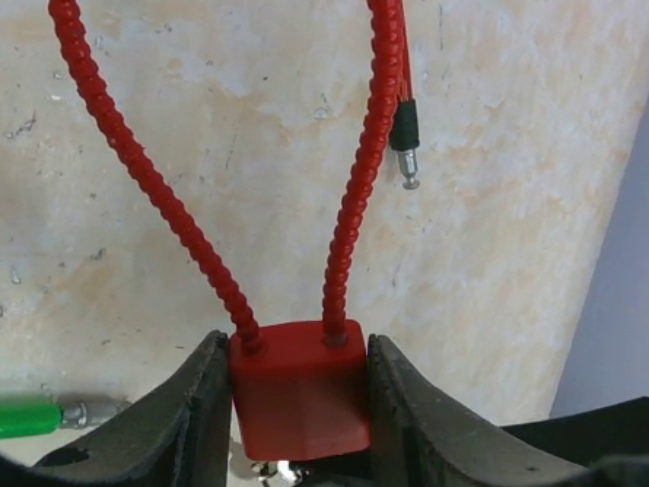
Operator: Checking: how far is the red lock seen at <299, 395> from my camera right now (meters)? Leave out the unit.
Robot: 0.132
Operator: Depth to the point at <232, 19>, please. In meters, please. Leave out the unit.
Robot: 0.235
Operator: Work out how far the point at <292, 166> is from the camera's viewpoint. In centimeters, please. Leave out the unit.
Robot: 27.7
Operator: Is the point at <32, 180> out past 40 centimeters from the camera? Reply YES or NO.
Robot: NO.
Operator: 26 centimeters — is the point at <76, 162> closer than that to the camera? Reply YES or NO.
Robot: YES.
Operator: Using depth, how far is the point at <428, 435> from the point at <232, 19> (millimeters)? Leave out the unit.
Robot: 201
